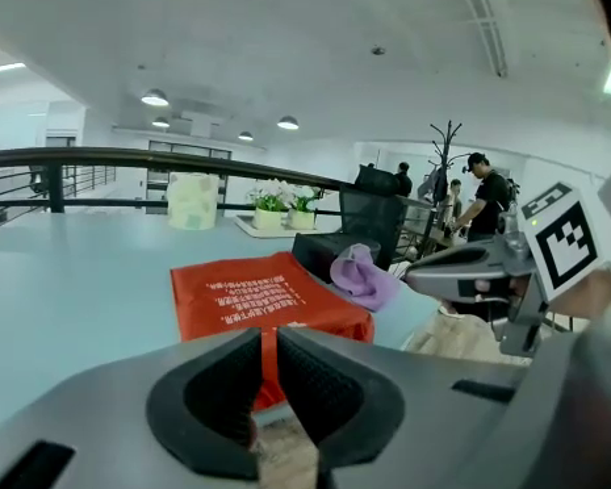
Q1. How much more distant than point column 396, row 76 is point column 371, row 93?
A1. 1.6 feet

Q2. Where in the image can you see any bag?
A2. column 259, row 299

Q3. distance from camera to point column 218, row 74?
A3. 10.3 feet

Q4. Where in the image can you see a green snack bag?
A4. This photo doesn't show any green snack bag.

